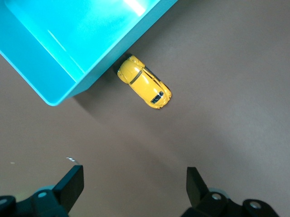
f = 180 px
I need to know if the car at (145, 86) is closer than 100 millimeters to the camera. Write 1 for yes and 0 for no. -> 0
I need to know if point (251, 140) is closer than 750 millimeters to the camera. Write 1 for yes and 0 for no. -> 1
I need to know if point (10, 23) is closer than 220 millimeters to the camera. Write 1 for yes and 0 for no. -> 0
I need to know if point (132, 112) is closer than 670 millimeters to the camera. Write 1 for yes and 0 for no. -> 1
